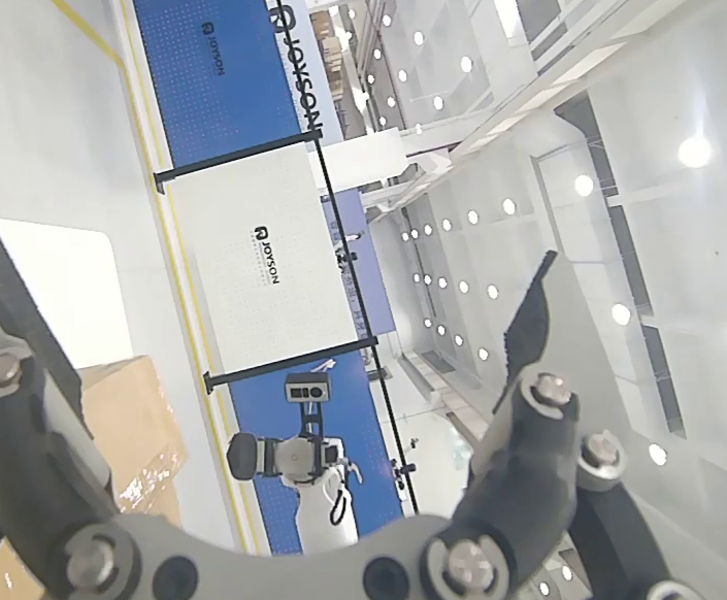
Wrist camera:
Okay, pixel 229,89 versus pixel 665,41: which one's closer to the camera?

pixel 229,89

How far does pixel 224,354 lie from the point of view of this shot? Roughly is fine. Say it as you would aloud.

three hundred twenty-two centimetres

Work out which of pixel 275,363 and pixel 726,103 is closer to the camera.

pixel 275,363

Pixel 704,406 vs pixel 233,214: is the first one farther from the camera? (yes/no)

yes

Could you tell me how far apart pixel 665,41 and pixel 726,103 really are? Roughly is fine. Say it as you would aloud.

seventy-five centimetres

